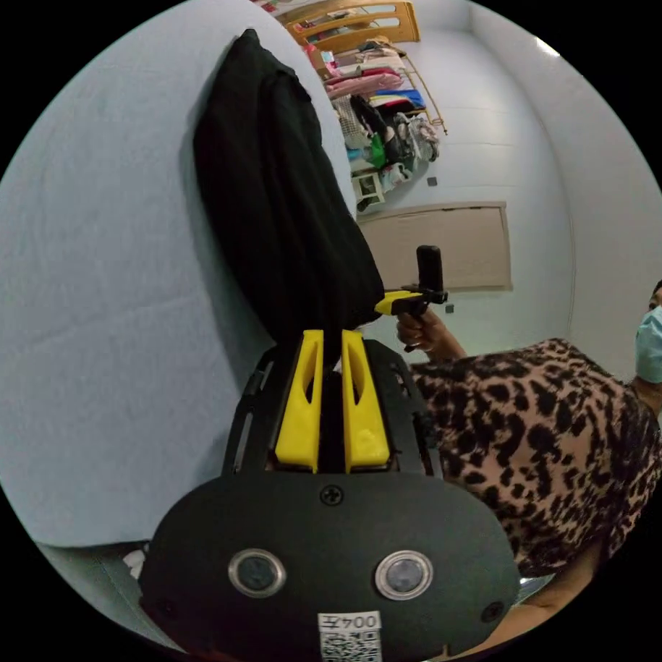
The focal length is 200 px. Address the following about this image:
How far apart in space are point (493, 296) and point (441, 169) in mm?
1350

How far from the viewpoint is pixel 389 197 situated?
1.712 metres

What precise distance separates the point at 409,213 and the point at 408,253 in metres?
0.398

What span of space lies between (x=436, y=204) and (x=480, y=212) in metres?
0.446

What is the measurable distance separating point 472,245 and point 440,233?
343mm

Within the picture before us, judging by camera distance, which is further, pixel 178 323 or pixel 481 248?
pixel 481 248

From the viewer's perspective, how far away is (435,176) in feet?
4.826

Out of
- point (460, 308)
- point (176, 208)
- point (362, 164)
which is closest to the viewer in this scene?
point (176, 208)

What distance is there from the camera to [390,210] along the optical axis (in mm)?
1751

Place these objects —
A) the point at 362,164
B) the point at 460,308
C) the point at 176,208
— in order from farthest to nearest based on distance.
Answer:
the point at 460,308, the point at 362,164, the point at 176,208

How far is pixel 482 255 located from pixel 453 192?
667 millimetres

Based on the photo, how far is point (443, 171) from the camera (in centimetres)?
141.8

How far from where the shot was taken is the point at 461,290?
5.758 feet

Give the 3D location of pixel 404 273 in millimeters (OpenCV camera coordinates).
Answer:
(723, -575, 1901)

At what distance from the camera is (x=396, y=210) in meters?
1.730

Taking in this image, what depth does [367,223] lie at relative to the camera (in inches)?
73.30

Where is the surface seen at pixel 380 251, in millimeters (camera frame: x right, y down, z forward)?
(489, -795, 1914)

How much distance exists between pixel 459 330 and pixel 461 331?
2.3cm

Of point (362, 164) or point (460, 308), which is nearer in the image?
point (362, 164)

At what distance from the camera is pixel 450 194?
4.893ft

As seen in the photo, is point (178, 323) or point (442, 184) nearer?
point (178, 323)

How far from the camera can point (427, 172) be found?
148.1 cm

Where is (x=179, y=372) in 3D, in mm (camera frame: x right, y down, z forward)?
(-84, 22, 93)
